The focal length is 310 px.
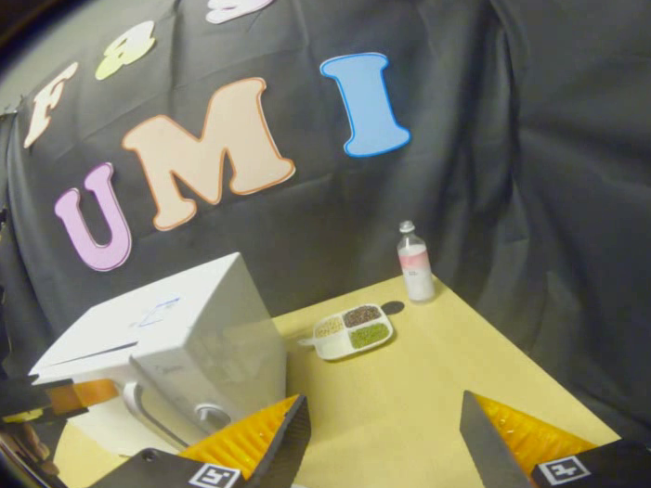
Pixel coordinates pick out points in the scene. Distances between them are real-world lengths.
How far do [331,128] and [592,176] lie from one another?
609 millimetres

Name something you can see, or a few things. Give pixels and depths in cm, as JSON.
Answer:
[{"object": "microwave", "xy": [184, 340], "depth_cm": 24.6}, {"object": "small bottle", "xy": [416, 263], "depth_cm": 54.6}]

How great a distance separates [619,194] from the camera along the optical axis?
389mm

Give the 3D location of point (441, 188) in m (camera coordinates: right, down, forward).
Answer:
(0.275, -0.159, 0.671)

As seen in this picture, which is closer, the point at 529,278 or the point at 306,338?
the point at 306,338

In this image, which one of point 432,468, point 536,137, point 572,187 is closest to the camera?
point 432,468

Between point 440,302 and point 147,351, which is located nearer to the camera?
point 147,351

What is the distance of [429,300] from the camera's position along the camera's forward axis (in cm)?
57.2

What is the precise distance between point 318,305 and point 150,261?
0.460 meters

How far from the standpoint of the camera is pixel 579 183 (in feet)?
1.601

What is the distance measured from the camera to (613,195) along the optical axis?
0.407 meters

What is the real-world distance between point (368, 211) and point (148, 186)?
1.794 ft

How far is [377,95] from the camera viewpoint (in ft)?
1.985

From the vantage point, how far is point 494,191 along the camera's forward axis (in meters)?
0.680

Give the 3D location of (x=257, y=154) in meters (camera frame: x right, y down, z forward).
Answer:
(-0.156, -0.227, 0.626)

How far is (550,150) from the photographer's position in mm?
541

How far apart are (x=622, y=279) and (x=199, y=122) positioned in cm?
106.0

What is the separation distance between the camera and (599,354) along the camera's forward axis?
0.494 metres
